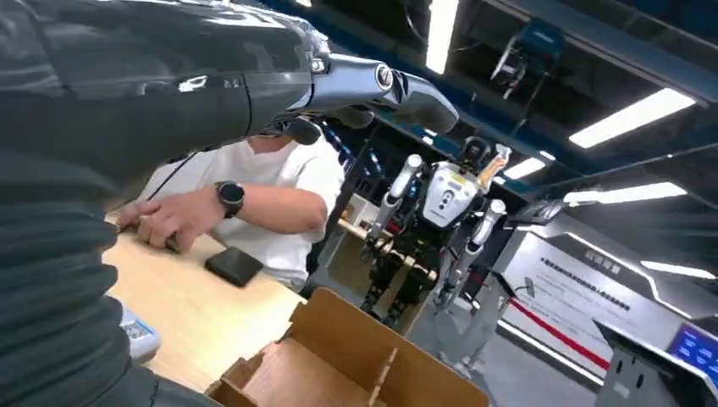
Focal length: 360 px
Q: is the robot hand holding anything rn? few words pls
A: Nothing that I can see
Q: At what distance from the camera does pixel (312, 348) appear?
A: Approximately 35.8 centimetres.
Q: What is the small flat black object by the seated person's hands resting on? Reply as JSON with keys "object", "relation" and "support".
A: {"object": "small flat black object", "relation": "on", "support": "light wood table"}
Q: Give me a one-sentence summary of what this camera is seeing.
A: A dark robot arm and hand reach across the top of the view, above a table with an open cardboard box, while a person in a white shirt sits at the table and a humanoid robot stands behind in a lab-like room.
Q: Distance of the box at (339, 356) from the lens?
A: The depth is 35.3 centimetres.
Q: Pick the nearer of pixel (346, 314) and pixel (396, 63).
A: Pixel (346, 314) is closer to the camera.
